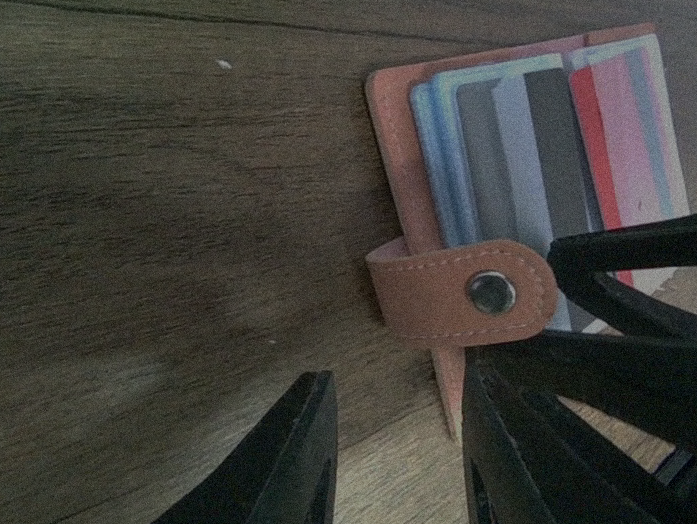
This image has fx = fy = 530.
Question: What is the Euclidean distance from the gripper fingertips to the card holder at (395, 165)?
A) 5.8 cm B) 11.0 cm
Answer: A) 5.8 cm

